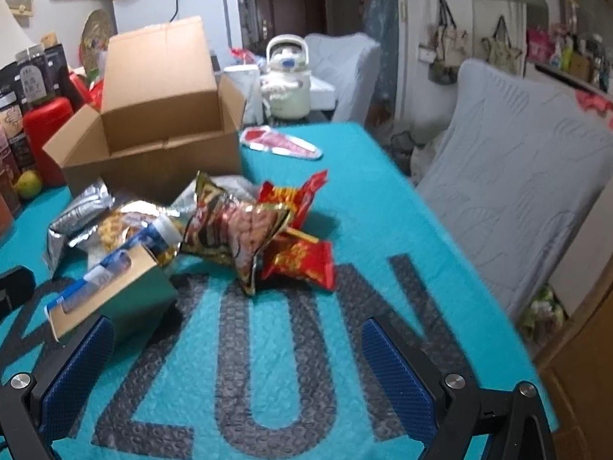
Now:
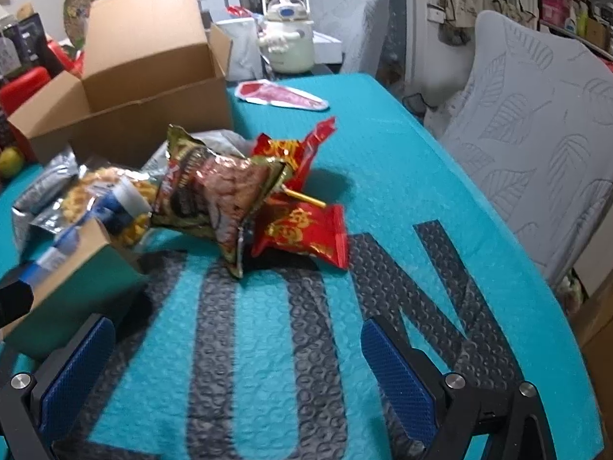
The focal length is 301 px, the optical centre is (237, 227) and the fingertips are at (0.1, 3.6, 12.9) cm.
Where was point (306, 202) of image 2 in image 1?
[303, 240]
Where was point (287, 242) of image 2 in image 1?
[288, 269]
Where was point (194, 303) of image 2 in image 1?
[216, 313]
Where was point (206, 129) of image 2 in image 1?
[221, 174]
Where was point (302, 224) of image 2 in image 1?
[300, 255]
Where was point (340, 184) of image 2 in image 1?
[329, 224]
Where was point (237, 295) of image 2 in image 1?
[250, 308]
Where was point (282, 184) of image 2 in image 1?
[286, 226]
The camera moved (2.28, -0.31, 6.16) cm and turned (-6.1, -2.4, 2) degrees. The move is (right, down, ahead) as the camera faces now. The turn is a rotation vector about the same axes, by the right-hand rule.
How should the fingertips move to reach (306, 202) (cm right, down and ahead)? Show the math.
In image 1: (303, 240)
Lens distortion: small
With the camera's turn undone = (303, 240) rotated by (6.1, 2.4, -2) degrees = (316, 205)
Shift in x = 316 − 306 = 10 px
Pixels from centre = 316 − 237 = 79 px
Depth = (focal length × move right − pixels from centre × move ahead) ÷ shift = (301 × 2.28 − 79 × 6.16) ÷ 10 = (686.28 − 486.64) ÷ 10 = 199.64 ÷ 10 = 20.0 cm
Right of the camera = (x − centre x) × depth ÷ focal length = (306 − 237) × 20.0 ÷ 301 = 4.6 cm
Down from the camera = (y − centre y) × depth ÷ focal length = (202 − 227) × 20.0 ÷ 301 = -1.7 cm
From the fingertips = (right, down, depth) − fingertips = (4.6, -1.7, 20.0) − (0.1, 3.6, 12.9) = (4.5, -5.3, 7.1) cm
Would closing now pinch that exact spot? no
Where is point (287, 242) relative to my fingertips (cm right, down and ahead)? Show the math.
In image 1: (288, 269)
Lens distortion: too large to triangulate
Depth by eye ≈ 19.1 cm
Right of the camera = (x − centre x) × depth ÷ focal length = (287 − 237) × 19.1 ÷ 301 = 3.2 cm
Down from the camera = (y − centre y) × depth ÷ focal length = (242 − 227) × 19.1 ÷ 301 = 1.0 cm
From the fingertips = (right, down, depth) − fingertips = (3.2, 1.0, 19.1) − (0.1, 3.6, 12.9) = (3.1, -2.6, 6.2) cm
Would closing now pinch that exact spot? no
